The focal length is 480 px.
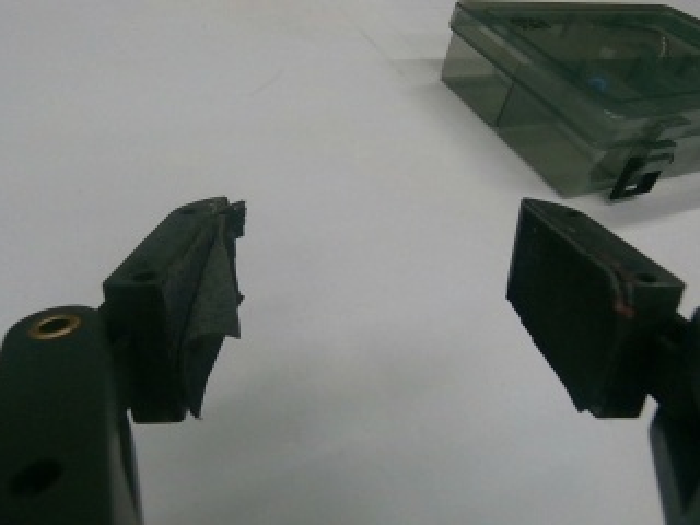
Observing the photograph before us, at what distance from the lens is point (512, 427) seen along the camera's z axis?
0.15 meters

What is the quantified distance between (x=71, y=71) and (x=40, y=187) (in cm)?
9.3

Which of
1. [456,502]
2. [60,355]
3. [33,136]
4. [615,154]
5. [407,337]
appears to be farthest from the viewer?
[615,154]

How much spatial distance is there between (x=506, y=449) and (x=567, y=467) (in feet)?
0.07

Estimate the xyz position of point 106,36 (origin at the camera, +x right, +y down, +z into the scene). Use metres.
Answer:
(-0.142, -0.132, 0.275)

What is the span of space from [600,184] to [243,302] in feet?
0.63

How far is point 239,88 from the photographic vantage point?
10.32 inches

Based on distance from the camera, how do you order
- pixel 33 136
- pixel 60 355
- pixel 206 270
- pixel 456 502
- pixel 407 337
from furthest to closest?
1. pixel 33 136
2. pixel 407 337
3. pixel 456 502
4. pixel 206 270
5. pixel 60 355

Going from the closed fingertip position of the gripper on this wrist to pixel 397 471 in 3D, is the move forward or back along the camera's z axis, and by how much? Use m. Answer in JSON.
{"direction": "forward", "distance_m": 0.030}

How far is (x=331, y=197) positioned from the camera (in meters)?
0.21

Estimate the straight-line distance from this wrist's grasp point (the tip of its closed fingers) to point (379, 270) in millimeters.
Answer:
82

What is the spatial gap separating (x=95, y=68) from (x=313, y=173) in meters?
0.14

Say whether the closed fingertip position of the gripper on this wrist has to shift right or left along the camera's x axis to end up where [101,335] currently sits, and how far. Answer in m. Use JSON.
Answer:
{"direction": "left", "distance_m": 0.041}

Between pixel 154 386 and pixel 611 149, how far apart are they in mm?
223

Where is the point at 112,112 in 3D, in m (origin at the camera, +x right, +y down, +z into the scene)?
(-0.114, -0.072, 0.227)

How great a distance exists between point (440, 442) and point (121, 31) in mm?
288

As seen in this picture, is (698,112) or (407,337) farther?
(698,112)

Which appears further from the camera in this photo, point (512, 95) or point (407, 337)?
point (512, 95)

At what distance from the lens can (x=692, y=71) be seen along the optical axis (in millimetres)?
298

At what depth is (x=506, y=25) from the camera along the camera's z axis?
0.27m

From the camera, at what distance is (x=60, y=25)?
0.27m

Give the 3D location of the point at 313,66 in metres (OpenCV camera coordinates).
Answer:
(-0.022, -0.121, 0.294)

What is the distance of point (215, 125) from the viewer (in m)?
0.23

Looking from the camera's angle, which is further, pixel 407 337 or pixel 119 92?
pixel 119 92

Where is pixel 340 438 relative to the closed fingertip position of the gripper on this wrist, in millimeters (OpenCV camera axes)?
(-8, 57, 33)

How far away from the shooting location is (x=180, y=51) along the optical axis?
277 mm

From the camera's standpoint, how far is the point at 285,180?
0.22 meters
